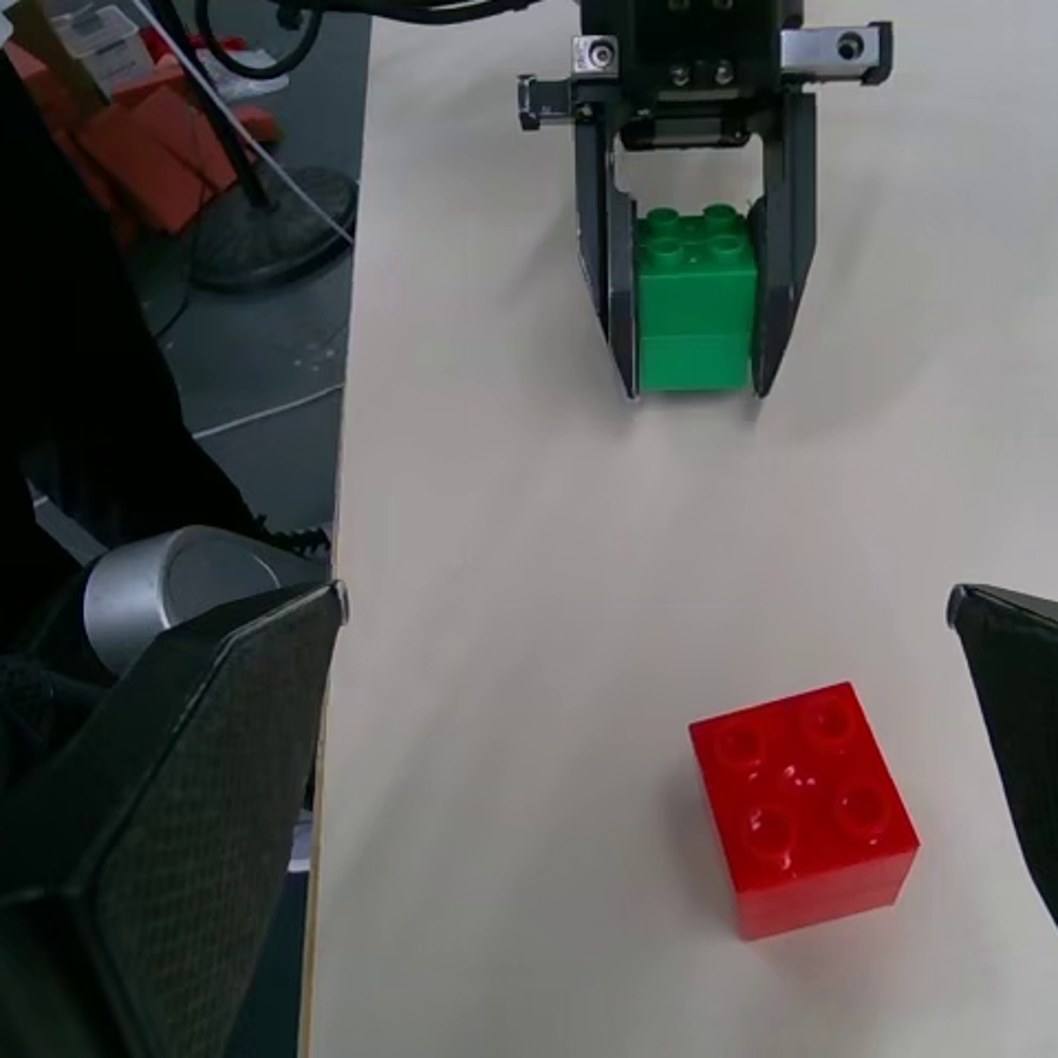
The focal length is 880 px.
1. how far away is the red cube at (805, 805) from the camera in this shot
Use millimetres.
Around 141 mm.
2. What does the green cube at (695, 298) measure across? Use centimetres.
About 3.0 cm across.
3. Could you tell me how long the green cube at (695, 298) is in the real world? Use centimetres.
I'd guess 4.8 cm.
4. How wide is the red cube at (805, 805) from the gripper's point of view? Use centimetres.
Maybe 3.0 cm.
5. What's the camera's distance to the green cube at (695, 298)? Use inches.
Roughly 8.7 in.
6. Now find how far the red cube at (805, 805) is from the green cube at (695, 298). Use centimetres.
I'd say 13.1 cm.
